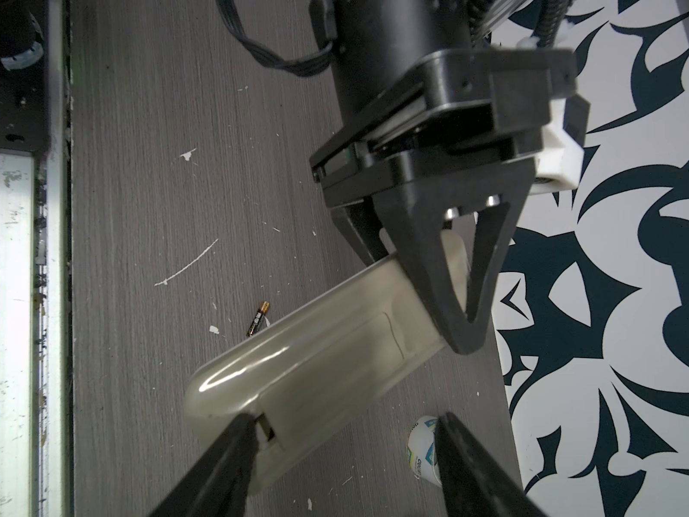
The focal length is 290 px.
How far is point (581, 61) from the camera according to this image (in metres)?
0.56

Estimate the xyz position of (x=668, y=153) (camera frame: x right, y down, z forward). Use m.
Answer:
(0.526, -0.159, 0.467)

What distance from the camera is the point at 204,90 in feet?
1.20

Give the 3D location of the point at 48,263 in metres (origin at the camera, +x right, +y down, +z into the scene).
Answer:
(-0.261, 0.004, 0.256)

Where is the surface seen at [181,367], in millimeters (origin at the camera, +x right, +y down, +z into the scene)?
(-168, 105, 298)

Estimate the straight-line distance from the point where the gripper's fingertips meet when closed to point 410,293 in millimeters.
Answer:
54

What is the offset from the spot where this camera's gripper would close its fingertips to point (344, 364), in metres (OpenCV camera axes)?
(0.000, -0.014, 0.015)

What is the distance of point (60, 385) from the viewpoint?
0.24m

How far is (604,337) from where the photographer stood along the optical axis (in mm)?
533

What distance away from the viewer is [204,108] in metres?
0.36

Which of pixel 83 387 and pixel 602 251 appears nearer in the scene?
pixel 83 387

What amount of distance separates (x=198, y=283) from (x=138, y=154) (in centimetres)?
14.3

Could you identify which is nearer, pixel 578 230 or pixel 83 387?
pixel 83 387

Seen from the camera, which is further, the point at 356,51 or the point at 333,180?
the point at 333,180

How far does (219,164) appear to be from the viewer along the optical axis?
1.181 ft

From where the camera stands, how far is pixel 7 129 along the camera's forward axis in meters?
0.25

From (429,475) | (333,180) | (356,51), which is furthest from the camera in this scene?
(429,475)

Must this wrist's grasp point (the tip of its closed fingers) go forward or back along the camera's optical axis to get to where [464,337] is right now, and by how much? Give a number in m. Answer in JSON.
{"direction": "forward", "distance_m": 0.031}

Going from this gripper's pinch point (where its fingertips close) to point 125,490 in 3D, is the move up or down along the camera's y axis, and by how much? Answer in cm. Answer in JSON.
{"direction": "down", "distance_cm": 14.3}

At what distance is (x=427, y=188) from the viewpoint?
9.5 centimetres

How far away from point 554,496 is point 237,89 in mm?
920

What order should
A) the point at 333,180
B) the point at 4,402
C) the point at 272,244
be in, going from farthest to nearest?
the point at 272,244, the point at 4,402, the point at 333,180

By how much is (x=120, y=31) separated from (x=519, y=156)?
43.1 centimetres

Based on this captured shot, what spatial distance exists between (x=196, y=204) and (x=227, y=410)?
0.30 meters

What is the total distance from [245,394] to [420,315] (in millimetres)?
73

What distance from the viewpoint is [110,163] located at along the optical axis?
0.30 meters

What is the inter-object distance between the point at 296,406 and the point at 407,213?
7.3 centimetres
